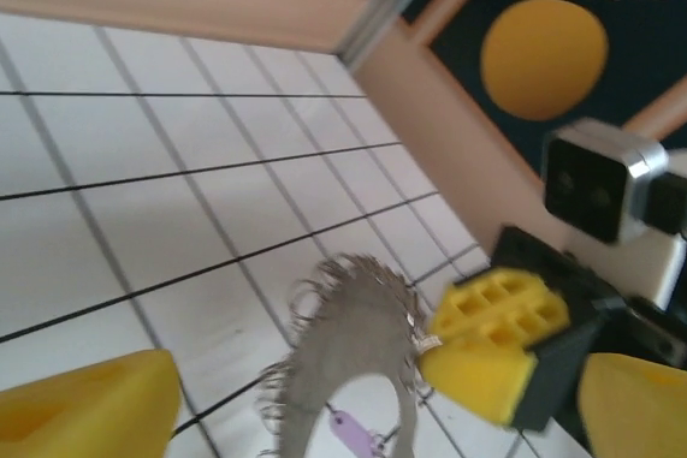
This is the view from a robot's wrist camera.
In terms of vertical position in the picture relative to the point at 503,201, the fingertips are further down.
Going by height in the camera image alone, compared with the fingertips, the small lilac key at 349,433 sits lower.
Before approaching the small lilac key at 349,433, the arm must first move 2.2 cm left and 26.8 cm down.
